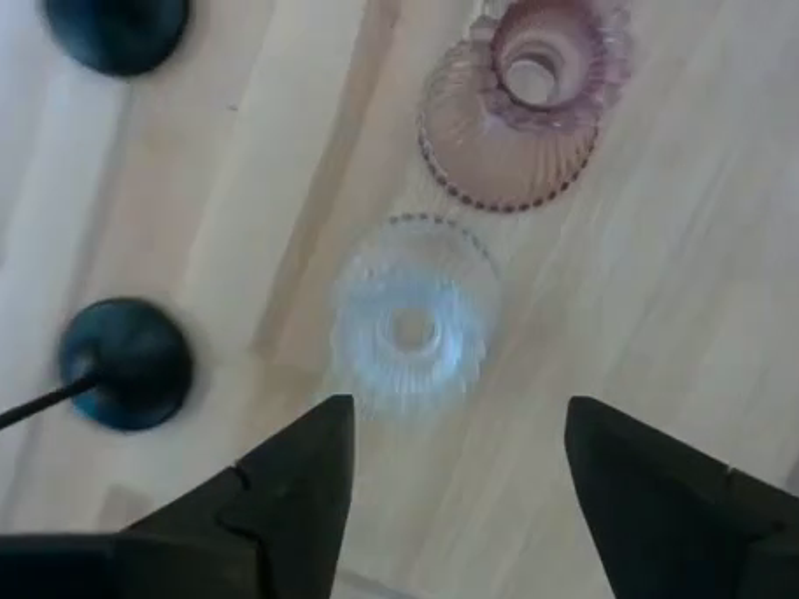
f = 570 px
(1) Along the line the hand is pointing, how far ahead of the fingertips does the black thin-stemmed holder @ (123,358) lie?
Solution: 6 inches
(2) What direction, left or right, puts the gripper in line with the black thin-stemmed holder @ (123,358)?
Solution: left
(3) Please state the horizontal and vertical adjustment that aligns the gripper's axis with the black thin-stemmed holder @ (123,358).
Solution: left by 6 inches, down by 2 inches
